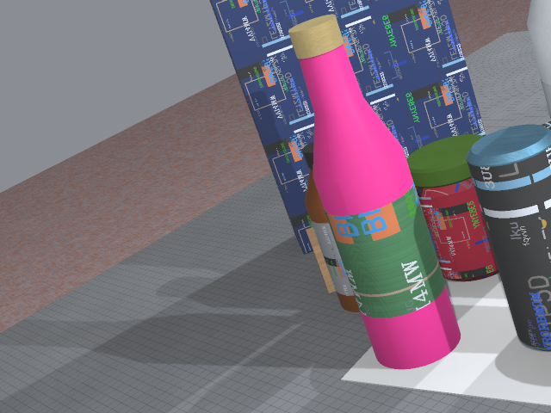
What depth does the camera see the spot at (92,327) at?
Approximately 86.8 centimetres.

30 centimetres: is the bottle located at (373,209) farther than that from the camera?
Yes.

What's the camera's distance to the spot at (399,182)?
About 58.0 centimetres.

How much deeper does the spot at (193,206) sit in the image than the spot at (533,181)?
Approximately 314.3 centimetres.

